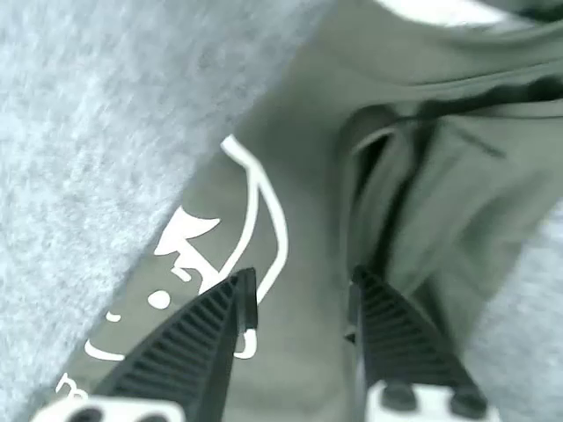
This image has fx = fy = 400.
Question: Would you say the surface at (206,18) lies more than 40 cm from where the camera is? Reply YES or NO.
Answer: NO

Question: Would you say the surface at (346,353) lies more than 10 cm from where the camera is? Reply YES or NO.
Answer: YES

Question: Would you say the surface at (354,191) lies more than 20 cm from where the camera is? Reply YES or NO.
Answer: NO

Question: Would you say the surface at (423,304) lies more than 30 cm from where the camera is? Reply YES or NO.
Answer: NO

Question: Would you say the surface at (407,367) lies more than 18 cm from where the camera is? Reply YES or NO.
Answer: NO

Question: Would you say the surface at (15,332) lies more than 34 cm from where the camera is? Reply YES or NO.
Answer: NO

